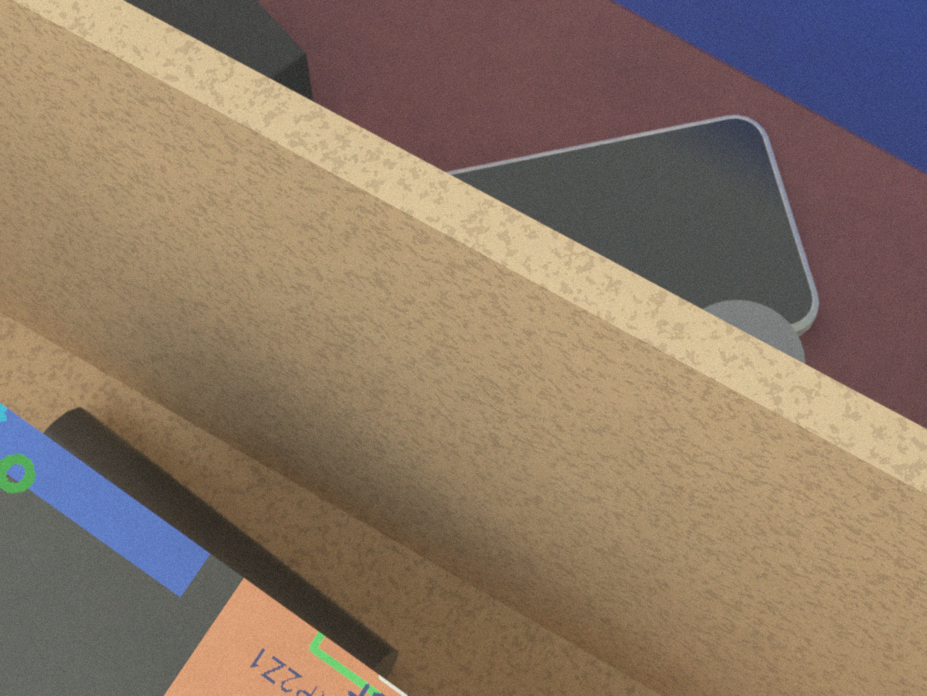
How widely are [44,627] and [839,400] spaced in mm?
157

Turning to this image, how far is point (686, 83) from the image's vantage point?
0.618 m

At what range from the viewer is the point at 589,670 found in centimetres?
54.6

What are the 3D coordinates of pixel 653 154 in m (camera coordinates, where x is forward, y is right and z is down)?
(0.599, 0.056, -0.057)

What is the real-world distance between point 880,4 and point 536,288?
2.037ft

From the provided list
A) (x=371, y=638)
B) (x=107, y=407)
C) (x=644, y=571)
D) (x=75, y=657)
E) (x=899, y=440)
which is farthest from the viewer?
(x=107, y=407)

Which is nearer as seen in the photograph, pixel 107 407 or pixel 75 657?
pixel 75 657

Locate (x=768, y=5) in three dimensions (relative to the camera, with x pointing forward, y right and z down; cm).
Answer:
(98.5, 14.7, -16.5)

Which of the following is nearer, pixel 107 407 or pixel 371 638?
pixel 371 638

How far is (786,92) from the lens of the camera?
1040 mm

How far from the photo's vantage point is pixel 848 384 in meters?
0.580

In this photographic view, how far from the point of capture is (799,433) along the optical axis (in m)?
0.345

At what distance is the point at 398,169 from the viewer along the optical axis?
36.1cm

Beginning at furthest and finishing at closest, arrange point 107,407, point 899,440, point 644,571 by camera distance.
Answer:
1. point 107,407
2. point 644,571
3. point 899,440

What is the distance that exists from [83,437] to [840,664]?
0.217m

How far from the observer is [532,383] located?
39.5 cm

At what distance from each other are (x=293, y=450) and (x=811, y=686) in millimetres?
153

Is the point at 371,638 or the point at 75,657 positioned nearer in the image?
the point at 75,657

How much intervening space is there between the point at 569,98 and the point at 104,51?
0.868ft

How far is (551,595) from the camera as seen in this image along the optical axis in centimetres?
51.9

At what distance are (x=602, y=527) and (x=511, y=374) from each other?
0.065m

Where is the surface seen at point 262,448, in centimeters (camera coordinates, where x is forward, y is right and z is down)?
(55.5, -5.5, 2.7)

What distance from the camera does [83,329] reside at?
55.2cm
